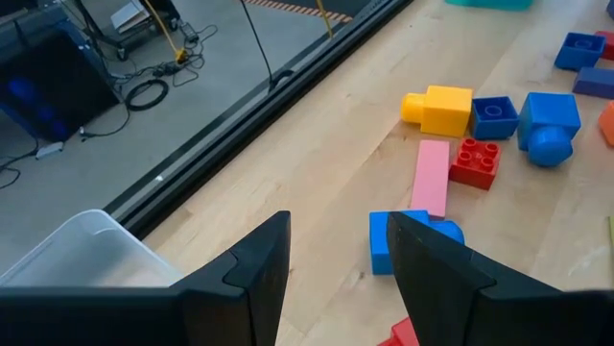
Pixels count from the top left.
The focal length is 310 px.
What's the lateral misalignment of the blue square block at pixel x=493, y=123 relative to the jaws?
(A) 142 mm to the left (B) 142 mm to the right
B
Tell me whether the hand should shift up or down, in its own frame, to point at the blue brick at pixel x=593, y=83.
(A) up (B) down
A
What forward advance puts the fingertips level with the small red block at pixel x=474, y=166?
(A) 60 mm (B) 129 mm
B
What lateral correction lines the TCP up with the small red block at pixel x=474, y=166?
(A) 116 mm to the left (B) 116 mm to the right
B
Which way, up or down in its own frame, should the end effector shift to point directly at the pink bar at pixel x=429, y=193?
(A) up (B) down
B
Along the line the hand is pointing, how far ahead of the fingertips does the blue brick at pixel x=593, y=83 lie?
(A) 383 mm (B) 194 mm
B
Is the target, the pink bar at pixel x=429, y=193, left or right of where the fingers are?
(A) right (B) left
A
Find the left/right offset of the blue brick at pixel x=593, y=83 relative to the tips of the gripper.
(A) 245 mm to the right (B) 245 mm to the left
A
